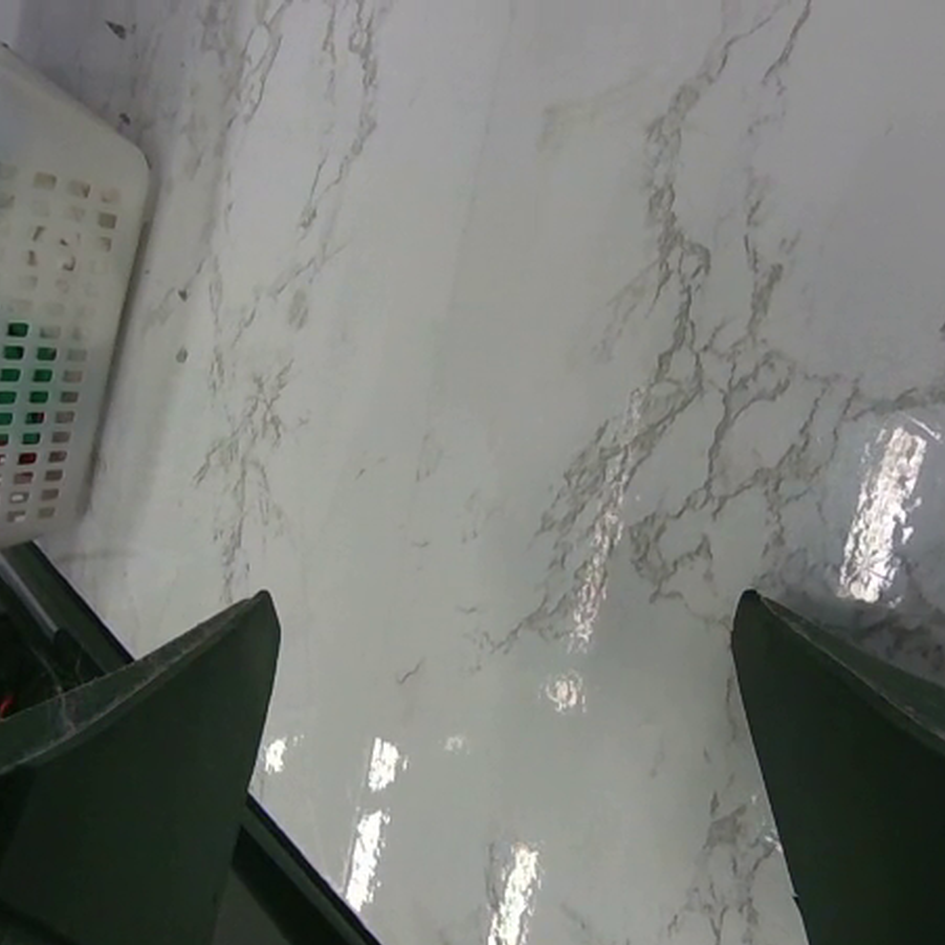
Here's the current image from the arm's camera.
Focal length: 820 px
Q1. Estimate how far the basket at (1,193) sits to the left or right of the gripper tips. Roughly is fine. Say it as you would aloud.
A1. nineteen centimetres to the left

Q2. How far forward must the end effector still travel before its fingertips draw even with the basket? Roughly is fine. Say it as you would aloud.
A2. twenty-one centimetres

